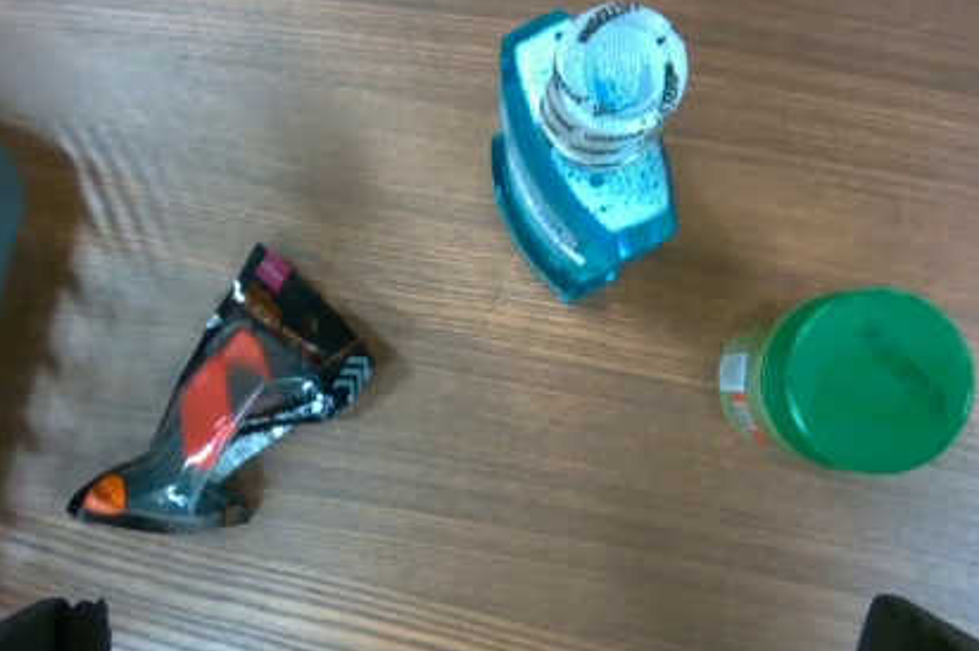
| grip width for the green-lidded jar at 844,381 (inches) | 2.4 |
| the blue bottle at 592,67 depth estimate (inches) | 6.9 |
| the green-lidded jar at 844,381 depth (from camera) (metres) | 0.264 |
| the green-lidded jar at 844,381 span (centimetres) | 9.1 |
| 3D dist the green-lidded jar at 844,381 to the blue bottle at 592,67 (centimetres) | 15.2 |
